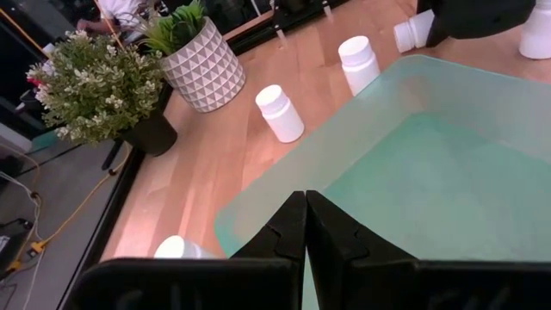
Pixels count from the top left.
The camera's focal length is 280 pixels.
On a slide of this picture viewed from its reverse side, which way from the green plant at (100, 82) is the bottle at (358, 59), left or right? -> Left
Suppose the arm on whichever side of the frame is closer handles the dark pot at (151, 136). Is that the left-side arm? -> Yes
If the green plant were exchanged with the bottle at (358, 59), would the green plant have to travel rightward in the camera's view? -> Yes
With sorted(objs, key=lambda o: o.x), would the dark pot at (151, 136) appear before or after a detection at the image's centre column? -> Before
